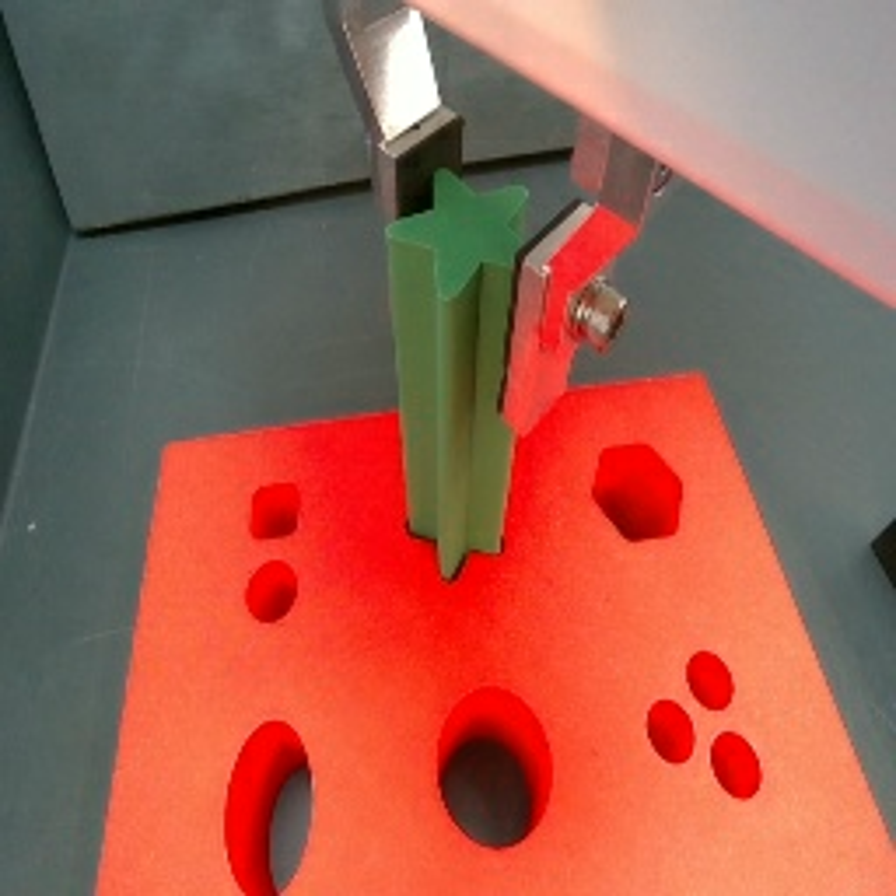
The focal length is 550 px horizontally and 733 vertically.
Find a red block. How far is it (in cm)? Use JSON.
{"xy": [638, 642], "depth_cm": 18.2}
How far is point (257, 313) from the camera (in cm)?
32.6
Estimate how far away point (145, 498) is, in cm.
27.0
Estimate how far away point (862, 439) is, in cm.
28.1
